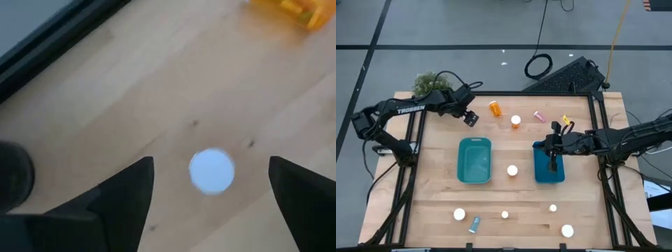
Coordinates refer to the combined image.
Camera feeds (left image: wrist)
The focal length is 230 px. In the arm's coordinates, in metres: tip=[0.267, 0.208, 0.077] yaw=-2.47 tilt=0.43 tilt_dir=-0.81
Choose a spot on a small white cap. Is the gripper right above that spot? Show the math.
Small white cap: at (211, 170)
Spot straight below the gripper: (211, 163)
Gap right in the picture ≈ 0.000 m
Gap up in the picture ≈ -0.004 m
Picture right, in the arm's axes = (cos(yaw), sin(yaw)) = (cos(-2.47), sin(-2.47)) = (-0.783, -0.622)
Picture up, in the arm's axes = (-sin(yaw), cos(yaw)) = (0.622, -0.783)
Move = gap right × picture right + gap up × picture up = 0.000 × (-0.783, -0.622) + (-0.004) × (0.622, -0.783) = (-0.002, 0.003) m
Goal = tip + move = (0.267, 0.208) + (-0.002, 0.003) = (0.265, 0.211) m
Distance to move = √((-0.002)² + 0.003²) = 0.004 m
Lined up (within 0.02 m)? 0.004 < 0.02, so yes
